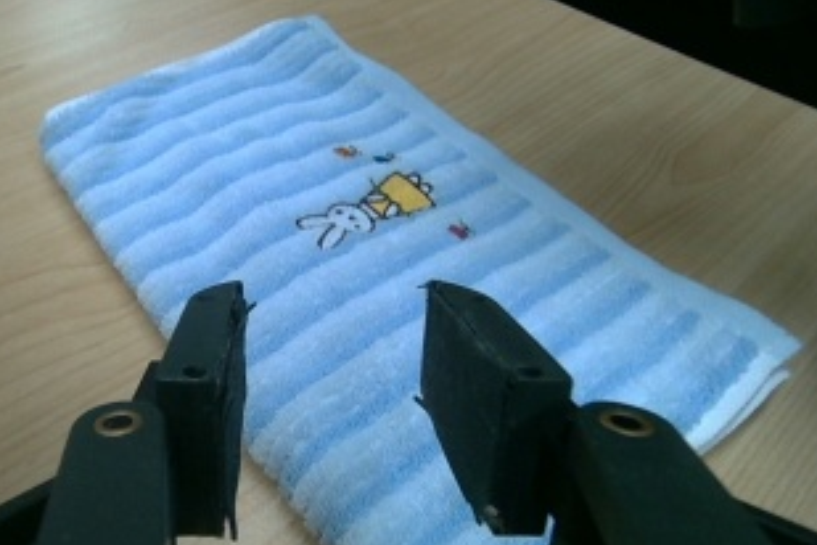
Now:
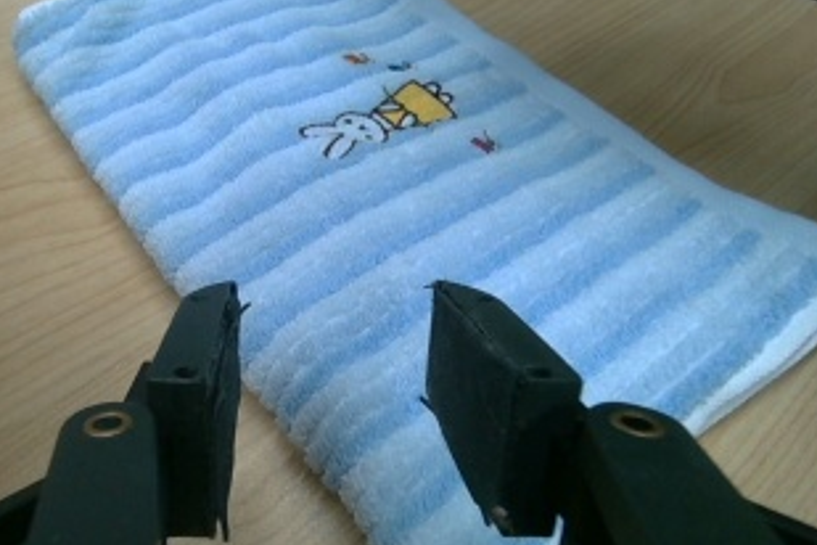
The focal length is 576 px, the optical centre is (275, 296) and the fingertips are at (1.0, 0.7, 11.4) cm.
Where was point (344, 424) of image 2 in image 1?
[338, 494]
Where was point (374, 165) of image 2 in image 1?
[362, 254]
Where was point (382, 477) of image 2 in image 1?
[370, 541]
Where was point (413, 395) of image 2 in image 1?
[398, 464]
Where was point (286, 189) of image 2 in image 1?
[285, 277]
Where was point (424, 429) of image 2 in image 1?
[407, 497]
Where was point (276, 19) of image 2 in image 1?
[274, 115]
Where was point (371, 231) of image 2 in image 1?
[360, 317]
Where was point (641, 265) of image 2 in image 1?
[596, 344]
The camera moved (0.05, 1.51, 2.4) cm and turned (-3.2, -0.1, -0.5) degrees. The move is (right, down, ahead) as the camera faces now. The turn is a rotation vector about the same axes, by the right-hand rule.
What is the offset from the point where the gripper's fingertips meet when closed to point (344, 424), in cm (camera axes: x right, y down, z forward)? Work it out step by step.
Same point in image 1: (338, 494)
Lens distortion: small
Corrected for the turn = (338, 494) rotated by (3.2, 0.1, 0.5) degrees = (336, 459)
Shift in y = 459 - 424 = 35 px
Pixels from centre = 459 - 296 = 163 px
Depth = (focal length * move down - pixels from centre * move ahead) / shift = (576 * 1.51 - 163 * 2.4) / 35 = (869.76 - 391.2) / 35 = 478.56 / 35 = 13.7 cm
Right of the camera = (x - centre x) * depth / focal length = (344 - 275) * 13.7 / 576 = 1.6 cm
Down from the camera = (y - centre y) * depth / focal length = (424 - 296) * 13.7 / 576 = 3.0 cm
Offset = (right, down, depth) - fingertips = (1.6, 3.0, 13.7) - (1.0, 0.7, 11.4) = (0.6, 2.3, 2.3) cm
Between the fingers? no
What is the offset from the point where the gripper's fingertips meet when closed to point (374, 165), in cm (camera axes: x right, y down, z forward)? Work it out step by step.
Same point in image 1: (362, 254)
Lens distortion: small
Corrected for the turn = (362, 254) rotated by (3.2, 0.1, 0.5) degrees = (364, 222)
Shift in y = 222 - 165 = 57 px
Pixels from centre = 222 - 296 = -74 px
Depth = (focal length * move down - pixels from centre * move ahead) / shift = (576 * 1.51 - (-74) * 2.4) / 57 = (869.76 - (-177.6)) / 57 = 1047.36 / 57 = 18.4 cm
Right of the camera = (x - centre x) * depth / focal length = (374 - 275) * 18.4 / 576 = 3.2 cm
Down from the camera = (y - centre y) * depth / focal length = (165 - 296) * 18.4 / 576 = -4.2 cm
Offset = (right, down, depth) - fingertips = (3.2, -4.2, 18.4) - (1.0, 0.7, 11.4) = (2.2, -4.9, 7.0) cm
Between the fingers? no
